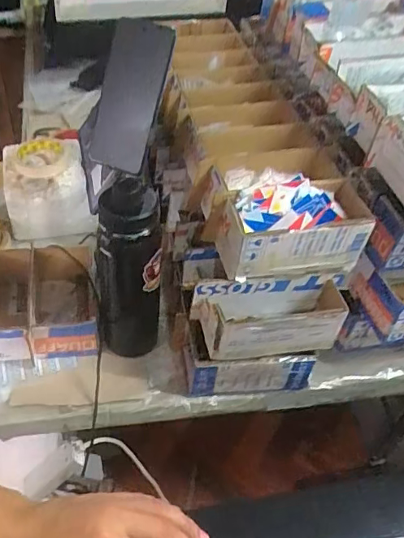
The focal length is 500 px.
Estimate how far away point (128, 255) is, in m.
0.60
